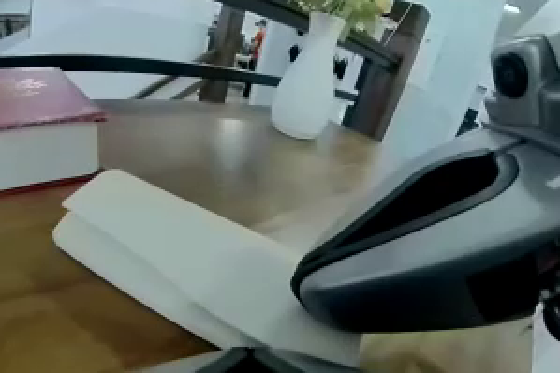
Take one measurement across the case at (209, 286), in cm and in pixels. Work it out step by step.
Real span ~ 5.7 cm
Edges: (190, 330), (237, 224)
Span in the image = sqrt((237 - 190)**2 + (330 - 224)**2) = 116 px
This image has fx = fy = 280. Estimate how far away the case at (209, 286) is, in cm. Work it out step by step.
Distance from the camera = focal length * real span / span in the image = 280 * 5.7 / 116 = 13.8 cm
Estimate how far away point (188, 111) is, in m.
0.45
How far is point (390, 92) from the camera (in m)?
1.17
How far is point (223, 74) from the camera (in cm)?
63.6
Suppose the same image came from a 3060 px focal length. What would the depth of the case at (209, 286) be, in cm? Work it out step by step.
Distance from the camera = focal length * real span / span in the image = 3060 * 5.7 / 116 = 150.4 cm
